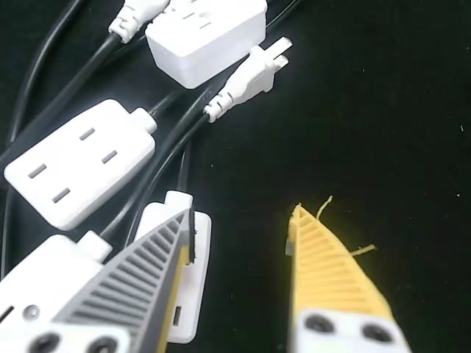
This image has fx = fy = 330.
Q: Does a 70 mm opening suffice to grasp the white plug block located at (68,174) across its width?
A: yes
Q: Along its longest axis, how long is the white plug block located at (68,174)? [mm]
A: 56 mm
